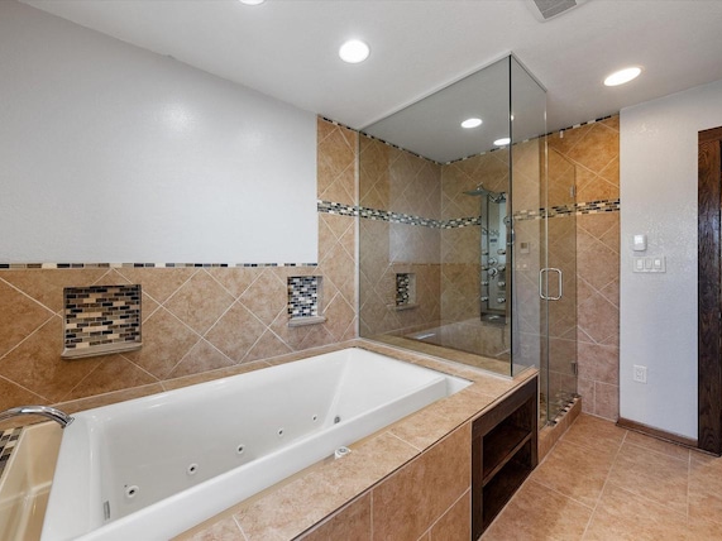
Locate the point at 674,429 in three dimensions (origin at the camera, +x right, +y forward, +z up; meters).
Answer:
(2.13, 2.21, -1.08)

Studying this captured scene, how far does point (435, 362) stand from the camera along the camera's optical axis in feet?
6.61

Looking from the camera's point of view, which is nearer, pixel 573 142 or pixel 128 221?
pixel 128 221

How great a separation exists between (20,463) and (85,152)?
4.30 ft

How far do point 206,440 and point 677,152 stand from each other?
3425 mm

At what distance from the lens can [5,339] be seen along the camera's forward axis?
1220 millimetres

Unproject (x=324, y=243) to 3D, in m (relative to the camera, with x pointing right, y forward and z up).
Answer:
(-0.30, 2.38, 0.21)

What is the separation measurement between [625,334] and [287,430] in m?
2.54

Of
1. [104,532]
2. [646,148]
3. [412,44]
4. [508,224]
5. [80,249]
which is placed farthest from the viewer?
[646,148]

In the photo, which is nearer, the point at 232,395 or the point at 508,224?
the point at 232,395

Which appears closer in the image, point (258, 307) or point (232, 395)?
point (232, 395)

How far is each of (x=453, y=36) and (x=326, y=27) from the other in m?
0.64

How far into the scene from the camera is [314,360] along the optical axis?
2.01 metres

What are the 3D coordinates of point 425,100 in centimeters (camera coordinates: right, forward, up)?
(45, 222, 122)

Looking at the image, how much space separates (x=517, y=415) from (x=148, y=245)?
2.31 meters

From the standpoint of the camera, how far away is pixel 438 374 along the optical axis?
1817 mm

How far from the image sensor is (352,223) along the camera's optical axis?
2.58m

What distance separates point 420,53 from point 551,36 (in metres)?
0.65

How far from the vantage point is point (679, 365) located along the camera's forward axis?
2186 mm

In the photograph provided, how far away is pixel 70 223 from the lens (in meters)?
1.35

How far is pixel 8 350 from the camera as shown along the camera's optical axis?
1224 millimetres

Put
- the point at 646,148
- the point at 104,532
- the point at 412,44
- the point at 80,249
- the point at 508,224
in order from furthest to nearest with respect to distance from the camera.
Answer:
1. the point at 646,148
2. the point at 508,224
3. the point at 412,44
4. the point at 80,249
5. the point at 104,532

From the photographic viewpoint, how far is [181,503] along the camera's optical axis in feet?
2.51
